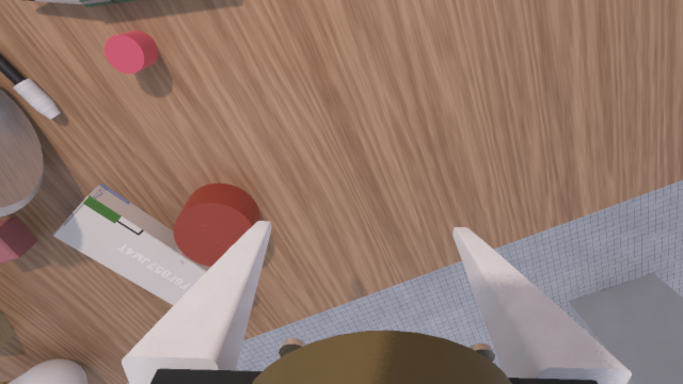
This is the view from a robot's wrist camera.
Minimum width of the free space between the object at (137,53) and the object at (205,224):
8.0 cm
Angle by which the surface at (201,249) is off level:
0 deg
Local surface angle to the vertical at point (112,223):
90 deg
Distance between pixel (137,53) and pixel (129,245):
12.9 cm
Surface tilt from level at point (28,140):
90 deg
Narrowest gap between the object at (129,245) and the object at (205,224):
0.9 cm
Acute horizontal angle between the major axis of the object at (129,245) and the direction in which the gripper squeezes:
46 deg
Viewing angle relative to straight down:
30 deg
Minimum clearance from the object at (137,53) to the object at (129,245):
8.5 cm
